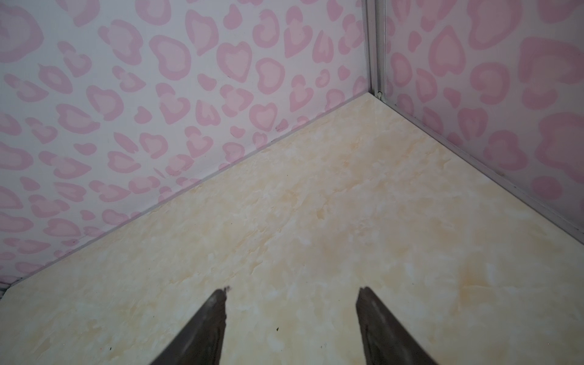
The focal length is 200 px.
**Work out how far the surface at (118, 343) is from the camera's viewpoint. Answer in cm. Leave out the unit.**
35.1

**Work out how far the surface at (215, 56) is from the camera's viewpoint. Answer in cm. Leave out the unit.**
41.4

**Work out how far the surface at (200, 87) is from the camera's viewpoint. Answer in cm. Leave out the unit.**
44.0

**Work out how far the surface at (322, 132) is from the camera's viewpoint. Answer in cm. Leave out the unit.**
48.9

